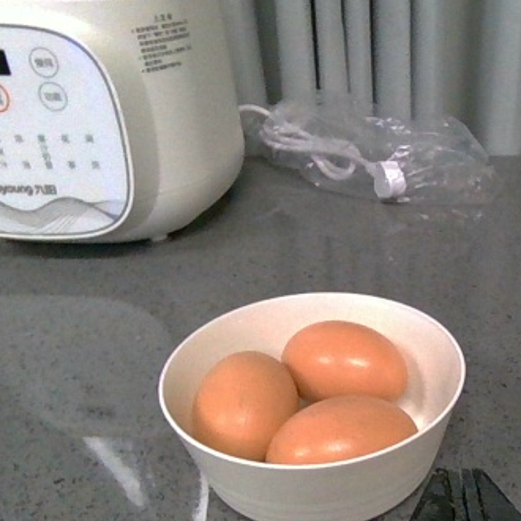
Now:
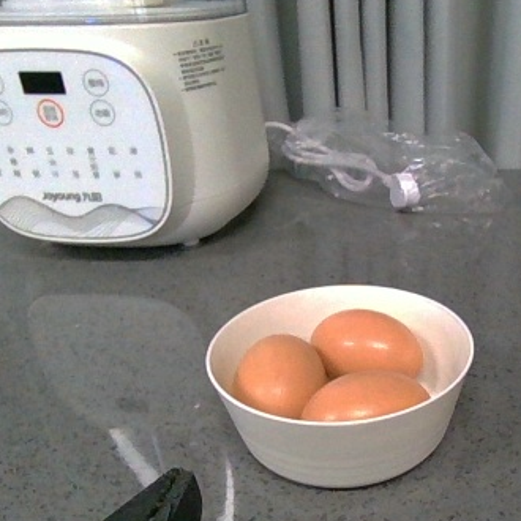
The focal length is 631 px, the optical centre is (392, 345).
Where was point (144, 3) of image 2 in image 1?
out of view
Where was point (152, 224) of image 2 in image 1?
[113, 220]
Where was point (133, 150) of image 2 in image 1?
[89, 138]
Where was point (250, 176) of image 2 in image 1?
[221, 165]
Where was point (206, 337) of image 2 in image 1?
[168, 348]
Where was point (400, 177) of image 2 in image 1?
[385, 165]
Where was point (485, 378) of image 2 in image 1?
[477, 394]
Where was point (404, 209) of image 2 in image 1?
[390, 199]
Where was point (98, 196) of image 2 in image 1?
[52, 189]
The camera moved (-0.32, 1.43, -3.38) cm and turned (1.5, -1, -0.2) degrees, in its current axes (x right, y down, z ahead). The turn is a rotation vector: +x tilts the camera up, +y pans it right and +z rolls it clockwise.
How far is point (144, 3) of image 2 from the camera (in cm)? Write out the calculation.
Same point in image 1: out of view, so can't triangulate
Estimated depth ≈ 40.9 cm
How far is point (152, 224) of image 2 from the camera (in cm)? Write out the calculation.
Same point in image 1: (113, 220)
Lens distortion: small
Corrected for the turn = (113, 220) rotated by (-1.5, 1, 0.2) degrees = (128, 237)
Shift in x = 128 - 152 = -24 px
Pixels from centre = 128 - 392 = -264 px
Depth = (focal length × move right - pixels from centre × move ahead) / shift = (631 × (-0.32) - (-264) × (-3.38)) / (-24) = (-201.92 - 892.32) / (-24) = -1094.24 / (-24) = 45.6 cm
